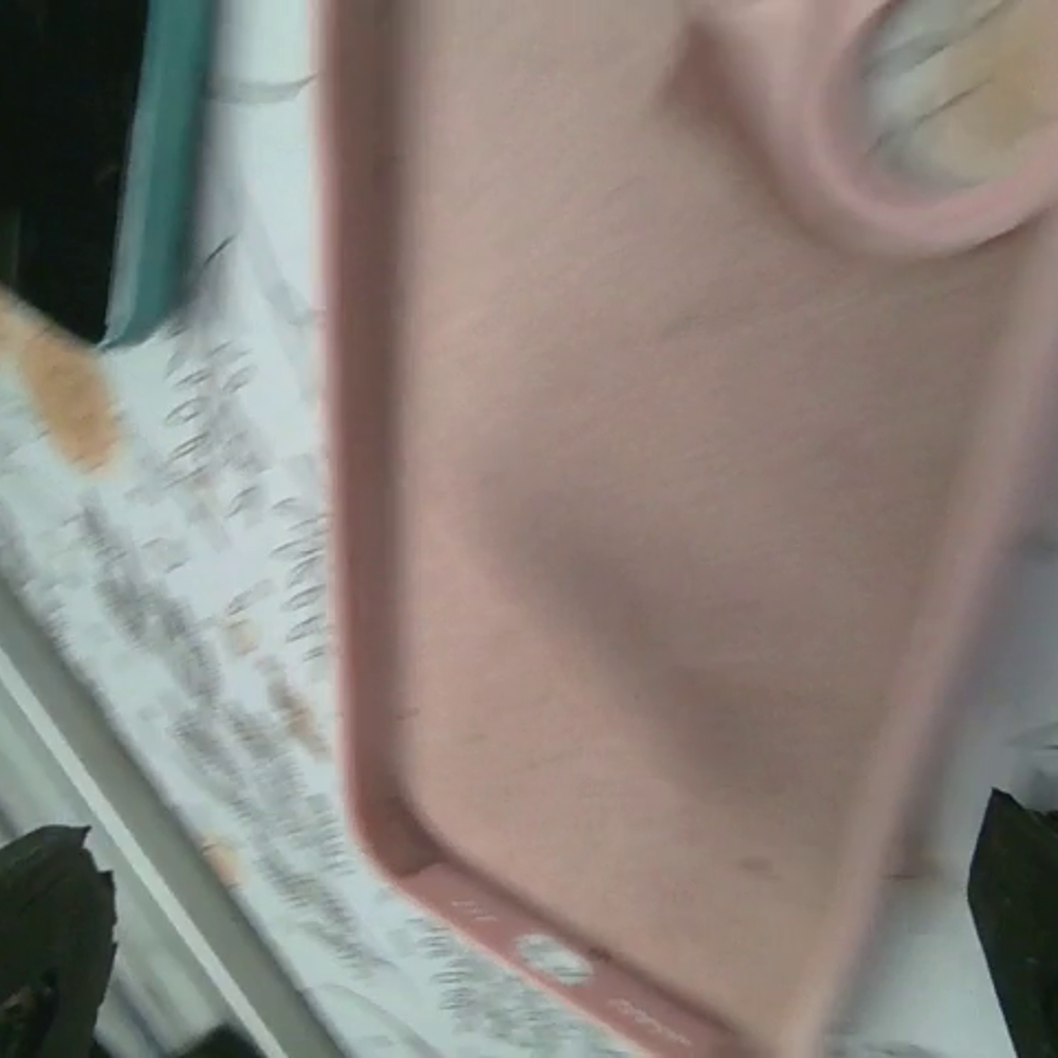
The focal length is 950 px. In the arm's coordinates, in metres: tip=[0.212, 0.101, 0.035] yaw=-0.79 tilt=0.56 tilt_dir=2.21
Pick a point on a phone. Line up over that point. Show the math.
Phone: at (3, 111)
Going straight down, the gripper lands at: (691, 732)
Error right in the picture ≈ -0.111 m
Error up in the picture ≈ 0.077 m
Picture right, in the arm's axes = (cos(yaw), sin(yaw)) = (cos(-0.79), sin(-0.79)) = (0.704, -0.710)
Picture up, in the arm's axes = (-sin(yaw), cos(yaw)) = (0.710, 0.704)
Move = error right * picture right + error up * picture up = -0.111 * (0.704, -0.710) + 0.077 * (0.710, 0.704) = (-0.023, 0.133) m
Goal = tip + move = (0.212, 0.101) + (-0.023, 0.133) = (0.189, 0.234) m
Length of the move = sqrt((-0.023)^2 + 0.133^2) = 0.135 m
Lined up before the move (within 0.02 m)? 0.135 >= 0.02, so no
